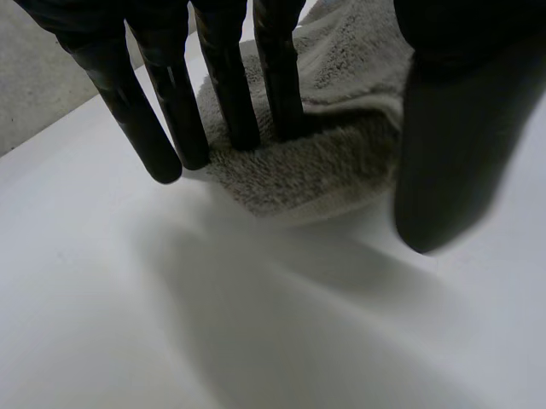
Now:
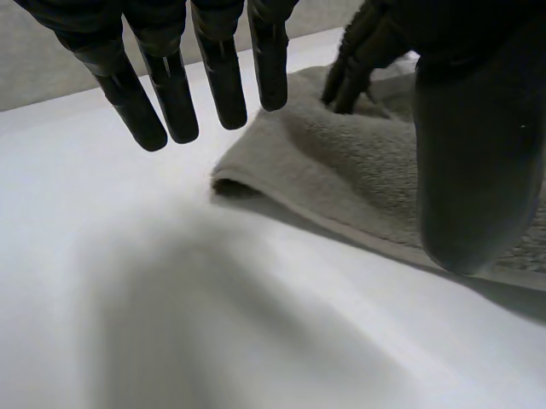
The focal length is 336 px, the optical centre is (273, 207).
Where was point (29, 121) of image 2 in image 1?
[48, 148]
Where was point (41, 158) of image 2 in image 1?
[80, 184]
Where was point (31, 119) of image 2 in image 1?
[49, 146]
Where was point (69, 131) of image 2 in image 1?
[96, 145]
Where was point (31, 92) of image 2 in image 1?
[37, 117]
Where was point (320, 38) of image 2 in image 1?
out of view
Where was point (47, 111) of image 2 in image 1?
[62, 131]
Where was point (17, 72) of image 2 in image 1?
[16, 98]
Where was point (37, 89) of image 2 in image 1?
[43, 112]
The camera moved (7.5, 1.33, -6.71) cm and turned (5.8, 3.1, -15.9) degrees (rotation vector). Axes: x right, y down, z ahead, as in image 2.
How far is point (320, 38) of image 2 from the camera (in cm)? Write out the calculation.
In image 1: out of view, so can't triangulate
Depth by eye ≈ 83.3 cm
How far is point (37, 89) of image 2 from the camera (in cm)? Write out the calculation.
In image 1: (43, 112)
Lens distortion: small
With the camera's turn undone = (43, 112) rotated by (-5.8, -3.1, 15.9) degrees = (55, 83)
Shift in x = 55 - 37 = 18 px
Pixels from centre = 55 - 273 = -218 px
Depth = (focal length * move right - pixels from centre * move ahead) / shift = (336 * 7.5 - (-218) * (-6.71)) / 18 = (2520 - 1462.78) / 18 = 1057.22 / 18 = 58.7 cm
